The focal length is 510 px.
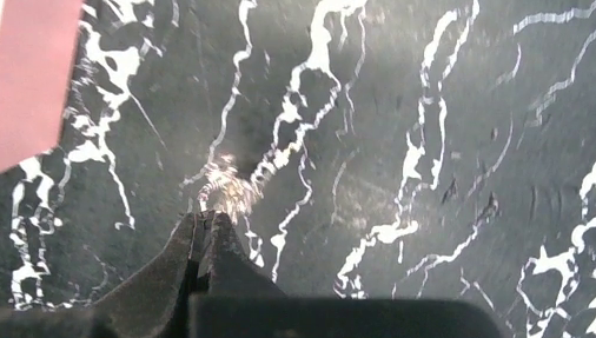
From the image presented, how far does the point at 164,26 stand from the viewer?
0.806ft

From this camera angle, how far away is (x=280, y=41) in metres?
0.248

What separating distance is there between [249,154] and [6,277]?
0.162 metres

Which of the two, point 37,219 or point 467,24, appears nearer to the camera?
point 467,24

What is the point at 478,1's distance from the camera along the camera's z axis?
0.245m

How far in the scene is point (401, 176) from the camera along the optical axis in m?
0.266

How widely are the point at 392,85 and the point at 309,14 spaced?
53 millimetres

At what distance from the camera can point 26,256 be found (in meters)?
0.276

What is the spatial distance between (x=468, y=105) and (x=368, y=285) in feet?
0.347

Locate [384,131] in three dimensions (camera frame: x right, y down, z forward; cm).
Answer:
(4.2, -1.9, 26.0)

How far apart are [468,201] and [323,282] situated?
0.278 ft

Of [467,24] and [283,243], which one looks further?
[283,243]

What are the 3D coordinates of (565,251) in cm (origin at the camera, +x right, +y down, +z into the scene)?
(13.4, 4.2, 27.6)

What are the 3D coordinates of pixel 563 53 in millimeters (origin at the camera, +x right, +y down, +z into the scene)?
(122, -53, 252)

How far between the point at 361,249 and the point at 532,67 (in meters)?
0.120

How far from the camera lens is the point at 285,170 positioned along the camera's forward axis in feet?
0.868

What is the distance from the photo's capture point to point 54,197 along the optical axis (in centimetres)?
26.7

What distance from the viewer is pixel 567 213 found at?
10.68 inches

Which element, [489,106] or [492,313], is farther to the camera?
[492,313]

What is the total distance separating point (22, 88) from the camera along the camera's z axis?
0.658 ft

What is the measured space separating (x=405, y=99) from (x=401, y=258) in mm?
83
